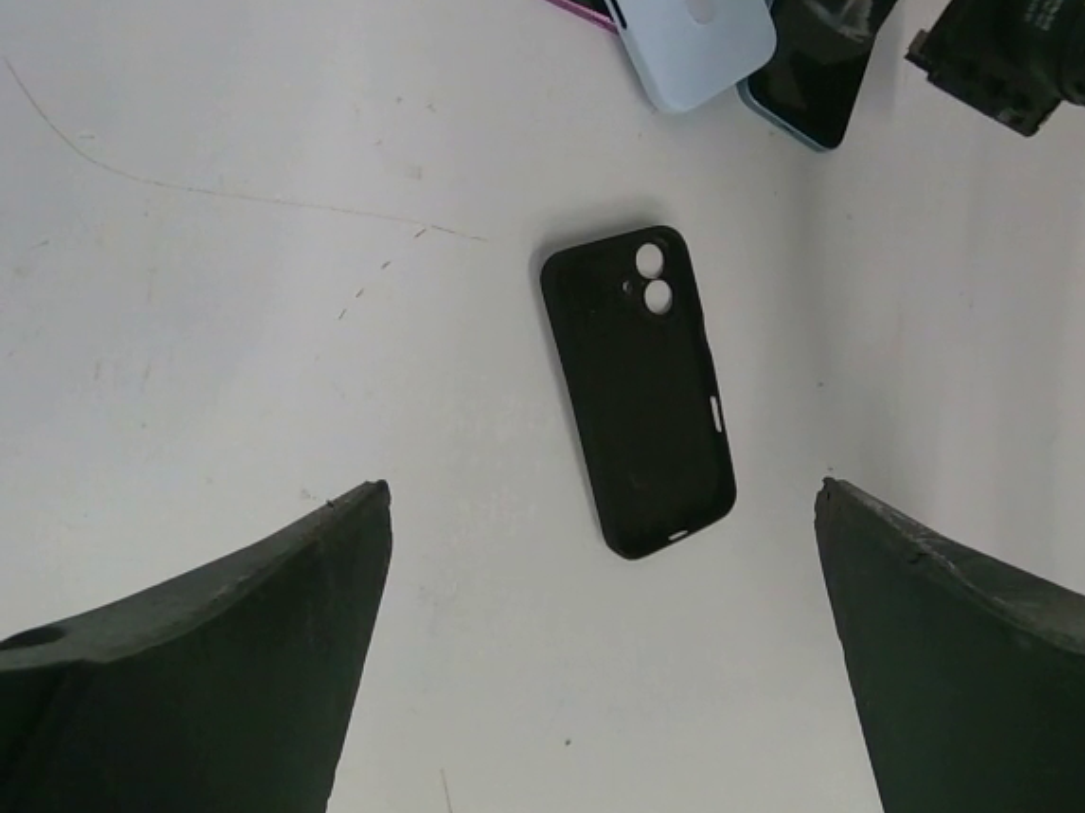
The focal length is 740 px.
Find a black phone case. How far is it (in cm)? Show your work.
Location: (637, 366)
Edges: (606, 238), (681, 536)
Size in pixels = sqrt((681 - 606)^2 + (536 - 238)^2) = 307 px
Physical size: about 15.2 cm
Distance = focal length * physical size / size in pixels = 740 * 15.2 / 307 = 36.6 cm
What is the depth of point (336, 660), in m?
0.12
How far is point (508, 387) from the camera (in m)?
0.33
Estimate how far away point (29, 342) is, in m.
0.24
